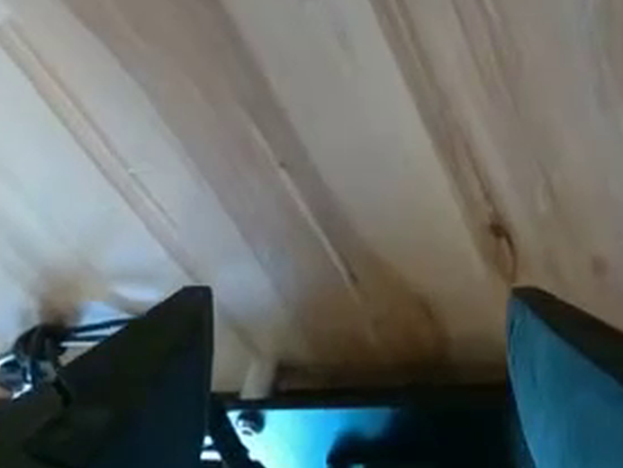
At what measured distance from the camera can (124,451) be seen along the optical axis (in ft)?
0.24

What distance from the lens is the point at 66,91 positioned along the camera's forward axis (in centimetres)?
19.5

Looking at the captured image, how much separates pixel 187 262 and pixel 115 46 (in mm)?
77

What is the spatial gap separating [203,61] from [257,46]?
16 millimetres

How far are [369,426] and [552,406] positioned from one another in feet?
0.54

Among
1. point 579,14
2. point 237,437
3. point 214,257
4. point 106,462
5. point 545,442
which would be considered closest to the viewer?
point 106,462

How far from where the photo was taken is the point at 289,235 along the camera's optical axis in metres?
0.21

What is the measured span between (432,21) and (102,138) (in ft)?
0.33

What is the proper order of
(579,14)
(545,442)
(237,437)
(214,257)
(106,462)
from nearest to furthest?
1. (106,462)
2. (545,442)
3. (579,14)
4. (214,257)
5. (237,437)

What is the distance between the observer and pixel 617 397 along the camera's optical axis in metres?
0.08

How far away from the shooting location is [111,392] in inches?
2.85

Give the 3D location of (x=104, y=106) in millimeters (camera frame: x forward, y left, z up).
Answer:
(197, 57, 35)

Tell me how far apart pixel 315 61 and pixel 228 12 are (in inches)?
0.93

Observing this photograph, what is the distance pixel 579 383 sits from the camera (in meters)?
0.09

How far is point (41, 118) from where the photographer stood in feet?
0.67

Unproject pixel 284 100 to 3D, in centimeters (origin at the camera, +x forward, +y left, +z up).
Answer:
(18.2, 0.7, 3.4)

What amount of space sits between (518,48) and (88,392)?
12.3 cm

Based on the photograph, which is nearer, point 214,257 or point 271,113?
point 271,113

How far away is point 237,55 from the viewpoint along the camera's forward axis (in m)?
0.18

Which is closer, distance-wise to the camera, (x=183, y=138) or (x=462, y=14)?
(x=462, y=14)

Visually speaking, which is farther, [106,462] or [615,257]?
[615,257]

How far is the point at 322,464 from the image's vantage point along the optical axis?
27.2 centimetres

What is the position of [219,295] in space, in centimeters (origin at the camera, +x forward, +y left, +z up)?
(24.2, 3.1, -2.0)
